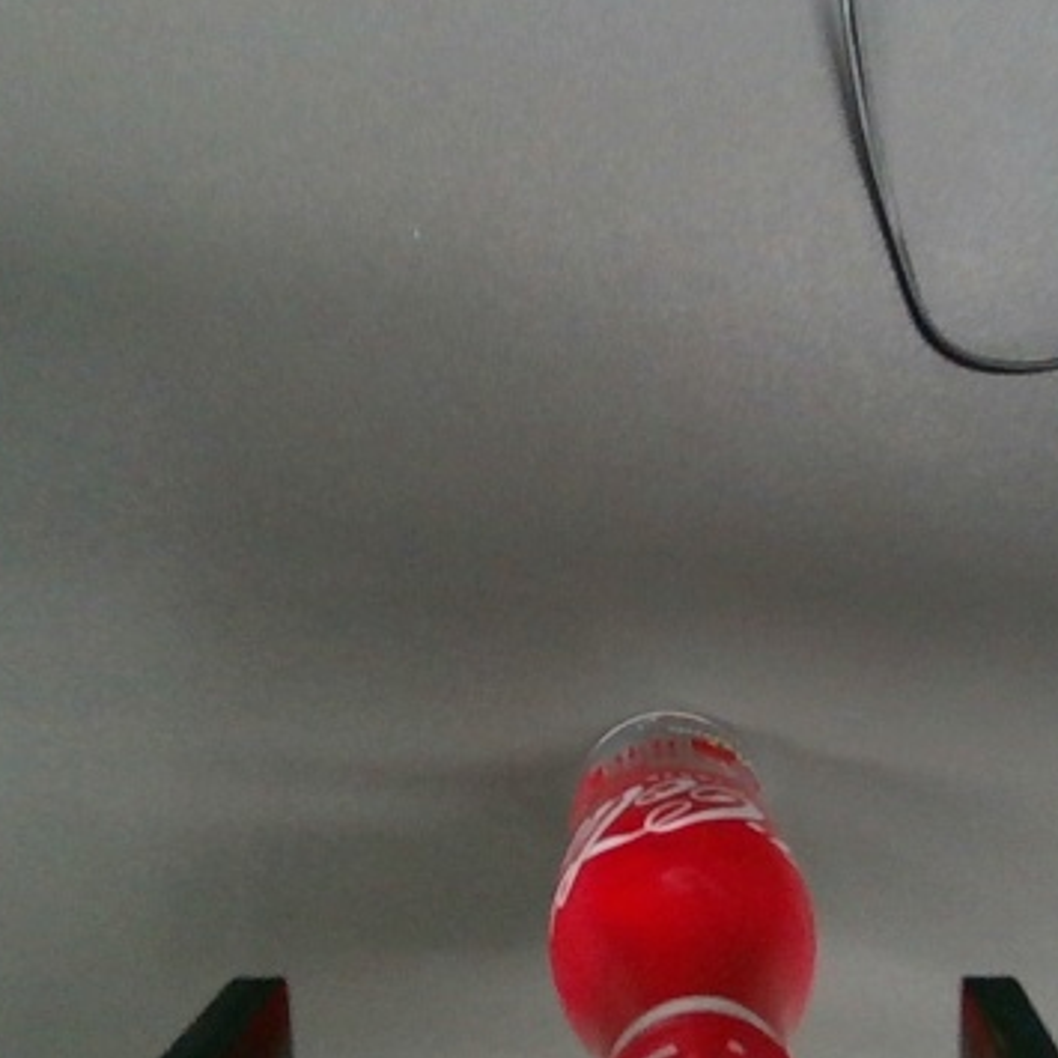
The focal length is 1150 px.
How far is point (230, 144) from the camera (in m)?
0.304
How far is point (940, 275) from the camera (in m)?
0.317
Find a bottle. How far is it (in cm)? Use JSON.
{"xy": [680, 910], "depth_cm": 19.3}
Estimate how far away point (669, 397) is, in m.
0.316
